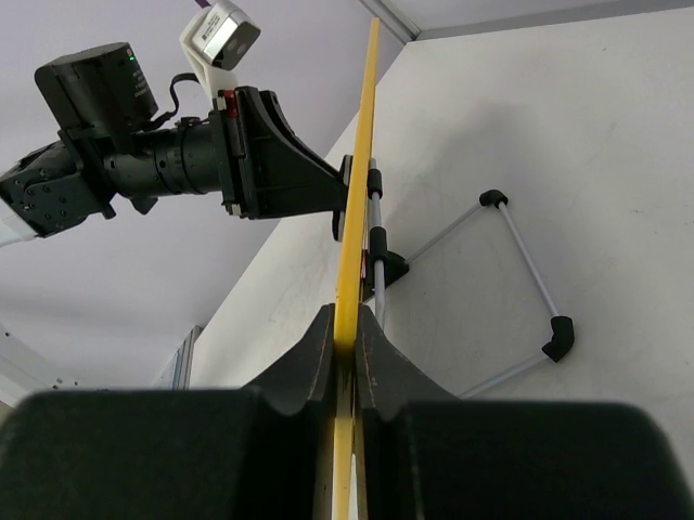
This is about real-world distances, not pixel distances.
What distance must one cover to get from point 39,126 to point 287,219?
1.399 feet

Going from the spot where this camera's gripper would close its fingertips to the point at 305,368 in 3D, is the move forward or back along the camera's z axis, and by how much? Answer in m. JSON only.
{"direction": "back", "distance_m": 0.061}

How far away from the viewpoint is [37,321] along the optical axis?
81.6cm

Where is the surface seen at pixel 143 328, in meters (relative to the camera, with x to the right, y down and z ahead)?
(-0.431, 0.133, 0.887)

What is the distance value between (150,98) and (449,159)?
27.2 cm

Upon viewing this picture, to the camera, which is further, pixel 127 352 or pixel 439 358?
pixel 127 352

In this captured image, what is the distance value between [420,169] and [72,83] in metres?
0.317

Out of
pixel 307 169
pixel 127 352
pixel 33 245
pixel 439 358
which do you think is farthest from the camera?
pixel 127 352

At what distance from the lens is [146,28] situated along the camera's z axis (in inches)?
25.93

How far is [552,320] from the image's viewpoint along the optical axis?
0.236 m

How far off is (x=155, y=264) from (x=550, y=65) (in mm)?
747

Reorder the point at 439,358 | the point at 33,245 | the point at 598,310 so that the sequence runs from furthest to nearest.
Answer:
1. the point at 33,245
2. the point at 439,358
3. the point at 598,310

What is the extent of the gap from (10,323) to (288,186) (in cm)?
80.0

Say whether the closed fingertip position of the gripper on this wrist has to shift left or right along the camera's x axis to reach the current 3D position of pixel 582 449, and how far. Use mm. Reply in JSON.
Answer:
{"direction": "right", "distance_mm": 18}

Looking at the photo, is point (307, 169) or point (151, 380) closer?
point (307, 169)

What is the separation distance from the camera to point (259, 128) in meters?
0.313

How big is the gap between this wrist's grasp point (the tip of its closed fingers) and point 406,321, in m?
0.203

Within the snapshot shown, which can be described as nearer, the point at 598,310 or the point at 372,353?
the point at 372,353

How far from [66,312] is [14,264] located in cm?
12.5

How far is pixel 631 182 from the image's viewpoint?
0.243 m

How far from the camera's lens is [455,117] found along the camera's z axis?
1.476 ft

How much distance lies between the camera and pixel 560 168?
29.4cm

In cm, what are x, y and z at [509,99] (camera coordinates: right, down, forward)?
(14.8, -15.4, 38.7)

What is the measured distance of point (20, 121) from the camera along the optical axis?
669 millimetres

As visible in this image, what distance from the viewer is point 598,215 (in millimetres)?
251

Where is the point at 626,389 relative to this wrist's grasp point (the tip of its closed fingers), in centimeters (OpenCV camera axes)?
(13.0, 4.0, 4.4)

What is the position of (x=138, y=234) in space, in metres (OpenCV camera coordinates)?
(-0.398, -0.059, 0.796)
